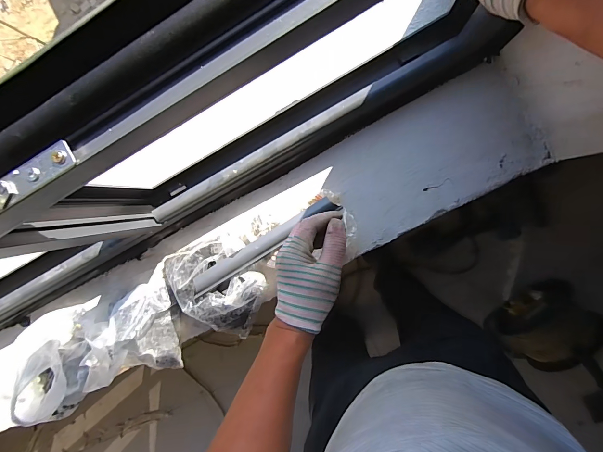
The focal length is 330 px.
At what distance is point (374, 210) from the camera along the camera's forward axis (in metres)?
0.596

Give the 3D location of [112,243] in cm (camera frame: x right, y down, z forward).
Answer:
(-34.2, 3.1, 59.7)

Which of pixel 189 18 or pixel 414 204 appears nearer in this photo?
pixel 189 18

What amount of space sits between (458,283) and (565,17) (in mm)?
1186

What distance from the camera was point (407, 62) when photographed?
20.34 inches

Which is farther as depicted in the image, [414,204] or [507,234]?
[507,234]

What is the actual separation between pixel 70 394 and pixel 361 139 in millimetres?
746

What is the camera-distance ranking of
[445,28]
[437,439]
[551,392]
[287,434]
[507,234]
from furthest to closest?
[551,392] > [507,234] > [445,28] > [287,434] > [437,439]

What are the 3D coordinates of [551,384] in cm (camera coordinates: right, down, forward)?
(106.8, 67.8, 140.4)

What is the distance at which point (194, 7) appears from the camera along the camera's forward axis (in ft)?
0.677

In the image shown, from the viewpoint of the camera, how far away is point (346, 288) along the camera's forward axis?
1.362 metres

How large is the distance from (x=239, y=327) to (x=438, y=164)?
464 mm

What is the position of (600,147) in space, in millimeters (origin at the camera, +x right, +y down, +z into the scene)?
(394, -104, 433)

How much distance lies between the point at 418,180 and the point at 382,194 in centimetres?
6.6

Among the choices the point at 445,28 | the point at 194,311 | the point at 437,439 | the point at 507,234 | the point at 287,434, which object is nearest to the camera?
the point at 437,439

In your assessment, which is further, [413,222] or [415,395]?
[413,222]

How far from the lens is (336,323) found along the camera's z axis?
4.226ft

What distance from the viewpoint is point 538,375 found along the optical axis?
4.708ft

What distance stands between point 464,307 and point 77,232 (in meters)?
1.308

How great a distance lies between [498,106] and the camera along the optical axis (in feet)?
1.794

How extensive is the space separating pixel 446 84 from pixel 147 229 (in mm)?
578

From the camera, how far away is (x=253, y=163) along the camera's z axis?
1.823ft

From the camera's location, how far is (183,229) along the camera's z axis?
0.647 metres
